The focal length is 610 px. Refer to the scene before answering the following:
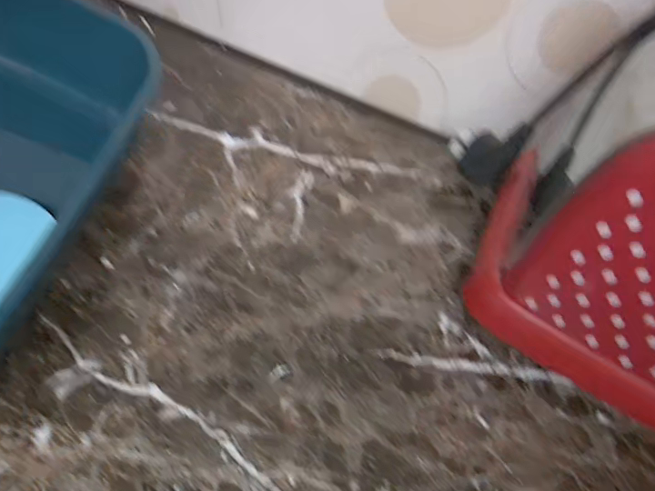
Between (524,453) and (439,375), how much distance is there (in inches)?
2.83

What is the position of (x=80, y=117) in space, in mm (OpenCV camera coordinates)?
(-191, -90, 461)

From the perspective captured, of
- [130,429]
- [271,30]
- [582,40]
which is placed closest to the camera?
[130,429]

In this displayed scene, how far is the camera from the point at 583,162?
42.1 cm

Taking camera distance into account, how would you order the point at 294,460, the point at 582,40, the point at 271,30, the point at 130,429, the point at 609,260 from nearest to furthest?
the point at 130,429 < the point at 294,460 < the point at 609,260 < the point at 582,40 < the point at 271,30

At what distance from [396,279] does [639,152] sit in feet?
0.57

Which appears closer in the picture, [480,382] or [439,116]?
[480,382]

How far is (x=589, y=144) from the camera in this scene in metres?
0.43

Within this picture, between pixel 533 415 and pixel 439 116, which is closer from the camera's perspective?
pixel 533 415

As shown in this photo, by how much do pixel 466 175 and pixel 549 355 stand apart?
16.0cm

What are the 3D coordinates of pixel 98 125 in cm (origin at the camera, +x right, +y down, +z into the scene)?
(-17.6, -8.4, 46.1)

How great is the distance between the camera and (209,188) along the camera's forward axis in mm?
469

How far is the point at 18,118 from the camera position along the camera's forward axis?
1.453 feet

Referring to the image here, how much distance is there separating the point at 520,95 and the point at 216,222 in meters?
0.30

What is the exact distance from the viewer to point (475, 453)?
1.340 ft

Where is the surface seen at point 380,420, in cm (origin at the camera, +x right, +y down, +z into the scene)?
(3.3, 10.8, 40.0)

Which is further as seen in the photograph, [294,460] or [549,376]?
[549,376]

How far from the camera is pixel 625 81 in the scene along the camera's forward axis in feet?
1.45

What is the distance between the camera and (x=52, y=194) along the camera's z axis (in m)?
0.41

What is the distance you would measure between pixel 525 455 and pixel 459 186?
22.4cm

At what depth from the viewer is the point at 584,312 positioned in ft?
1.38

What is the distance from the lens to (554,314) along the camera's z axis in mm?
432
